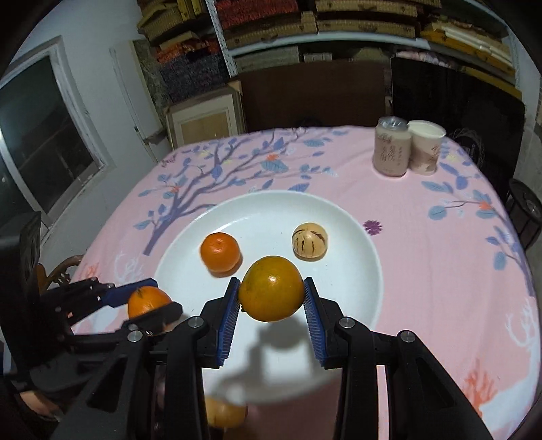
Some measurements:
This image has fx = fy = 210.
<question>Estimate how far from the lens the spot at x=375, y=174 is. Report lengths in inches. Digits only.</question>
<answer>12.9</answer>
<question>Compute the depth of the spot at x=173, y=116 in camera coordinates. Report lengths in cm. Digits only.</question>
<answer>123.9</answer>
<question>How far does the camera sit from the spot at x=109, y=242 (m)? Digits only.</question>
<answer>0.355</answer>
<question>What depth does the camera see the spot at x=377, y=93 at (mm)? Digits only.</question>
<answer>841</answer>
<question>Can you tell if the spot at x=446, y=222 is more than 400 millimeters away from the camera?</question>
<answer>No.</answer>
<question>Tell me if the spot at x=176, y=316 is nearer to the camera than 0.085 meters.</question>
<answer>No.</answer>
